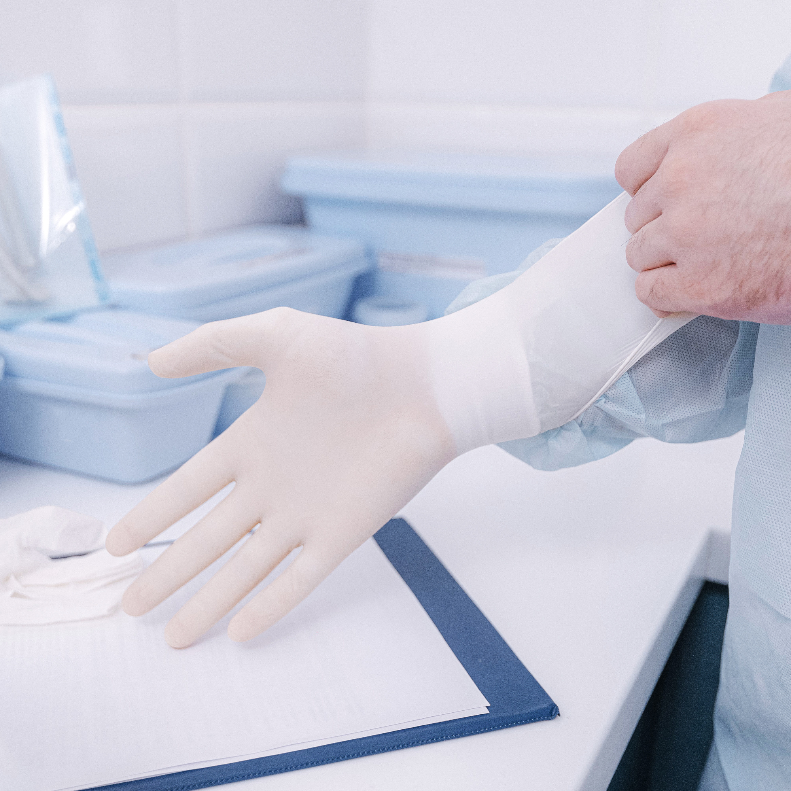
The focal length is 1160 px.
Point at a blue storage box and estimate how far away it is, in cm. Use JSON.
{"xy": [447, 211], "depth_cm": 100.3}
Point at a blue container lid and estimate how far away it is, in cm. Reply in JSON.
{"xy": [458, 179], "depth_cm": 96.7}
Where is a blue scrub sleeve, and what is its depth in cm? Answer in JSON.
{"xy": [649, 388], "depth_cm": 64.7}
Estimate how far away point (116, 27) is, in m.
0.899
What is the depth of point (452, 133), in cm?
119.3
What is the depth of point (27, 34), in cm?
82.6
